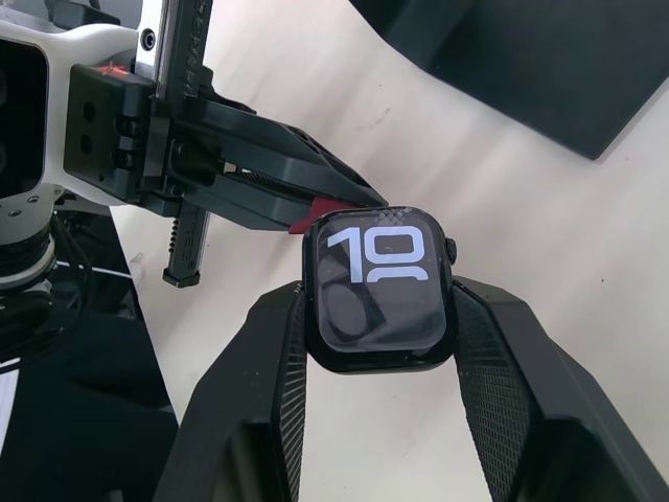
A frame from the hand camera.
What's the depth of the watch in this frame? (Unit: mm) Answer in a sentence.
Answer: Along the camera's viewing axis, the watch is 93 mm out.
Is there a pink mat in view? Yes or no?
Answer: No
